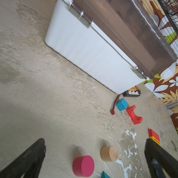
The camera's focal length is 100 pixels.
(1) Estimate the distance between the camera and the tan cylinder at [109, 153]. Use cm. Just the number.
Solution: 23
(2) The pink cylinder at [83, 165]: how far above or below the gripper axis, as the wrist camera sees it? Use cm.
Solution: 11 down
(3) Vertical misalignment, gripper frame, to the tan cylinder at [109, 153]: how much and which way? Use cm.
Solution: 14 down
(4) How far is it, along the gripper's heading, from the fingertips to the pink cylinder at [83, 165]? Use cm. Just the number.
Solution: 4
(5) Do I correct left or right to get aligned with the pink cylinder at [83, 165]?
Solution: left
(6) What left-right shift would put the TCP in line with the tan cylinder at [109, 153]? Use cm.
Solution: 3 to the right
